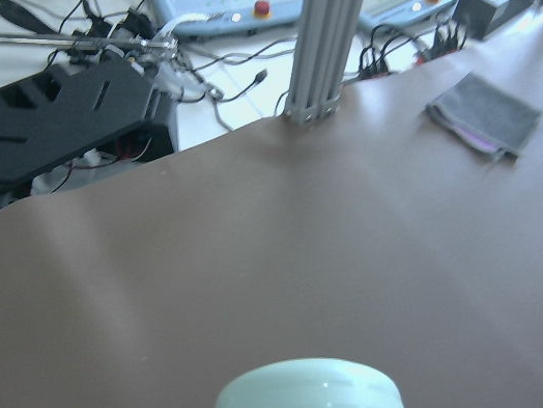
Q1. Given the point at x=316, y=398 and the point at x=463, y=100, return the one farther from the camera.
A1. point at x=463, y=100

Q2. How far off is the point at x=140, y=192 from whoever took this picture (mm)? No need to be exact.
A2. 504

Q3. Identify the one closer to the camera: the point at x=319, y=334 or the point at x=247, y=158.
A3. point at x=319, y=334

Q4. Distance of the point at x=509, y=330 relative to the point at x=463, y=100 (mm)? No need to be exact.
A4. 304

Q5. Tell me how far into the scene the point at x=509, y=330 sits, measured from the camera. In mm, please. No need to be exact.
A5. 434

